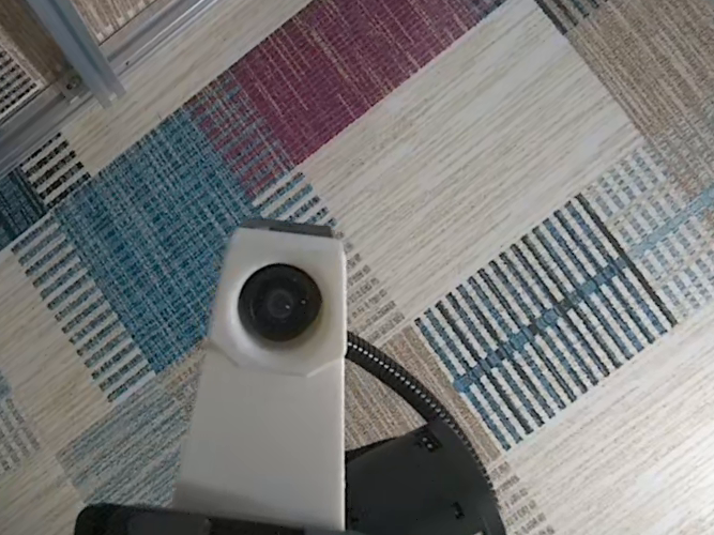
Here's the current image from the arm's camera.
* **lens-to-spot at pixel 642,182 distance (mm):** 813
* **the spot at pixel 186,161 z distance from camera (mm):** 800
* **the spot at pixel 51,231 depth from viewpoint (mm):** 784
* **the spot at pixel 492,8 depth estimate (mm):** 836
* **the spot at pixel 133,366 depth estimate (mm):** 769
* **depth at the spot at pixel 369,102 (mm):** 815
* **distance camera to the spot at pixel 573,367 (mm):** 784
